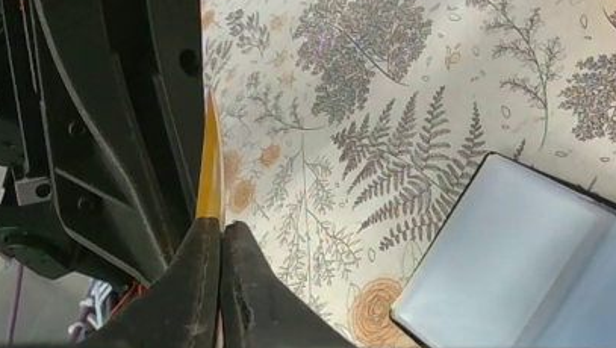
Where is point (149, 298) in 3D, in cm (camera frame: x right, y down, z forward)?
(-2.3, 1.8, 9.4)

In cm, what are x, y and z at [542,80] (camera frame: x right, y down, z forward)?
(12.2, -4.9, 36.0)

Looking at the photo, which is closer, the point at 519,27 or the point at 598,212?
the point at 598,212

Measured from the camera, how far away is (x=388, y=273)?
0.381 metres

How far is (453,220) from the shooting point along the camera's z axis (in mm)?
338

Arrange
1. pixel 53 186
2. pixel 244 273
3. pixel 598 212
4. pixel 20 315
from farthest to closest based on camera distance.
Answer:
pixel 20 315 > pixel 598 212 > pixel 53 186 > pixel 244 273

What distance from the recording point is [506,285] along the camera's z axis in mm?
312

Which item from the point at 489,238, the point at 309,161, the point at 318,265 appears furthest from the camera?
the point at 309,161

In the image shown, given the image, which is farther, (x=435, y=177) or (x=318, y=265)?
(x=318, y=265)

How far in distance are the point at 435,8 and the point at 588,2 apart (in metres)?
0.105

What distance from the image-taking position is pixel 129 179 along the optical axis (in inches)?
7.72

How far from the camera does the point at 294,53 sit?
1.780ft

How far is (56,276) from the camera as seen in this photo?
1.675 ft

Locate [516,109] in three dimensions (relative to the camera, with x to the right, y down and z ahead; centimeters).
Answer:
(11.0, -3.5, 36.4)

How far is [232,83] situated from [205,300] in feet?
1.683

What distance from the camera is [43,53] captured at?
20.9 cm

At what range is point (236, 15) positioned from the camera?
2.111 feet

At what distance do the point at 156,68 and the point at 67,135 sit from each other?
0.040 m

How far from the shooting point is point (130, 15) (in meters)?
0.224

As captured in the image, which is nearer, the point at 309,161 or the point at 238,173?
the point at 309,161

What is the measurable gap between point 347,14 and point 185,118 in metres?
0.325

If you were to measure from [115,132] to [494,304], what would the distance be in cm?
19.7

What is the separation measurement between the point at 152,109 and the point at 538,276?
0.187 metres
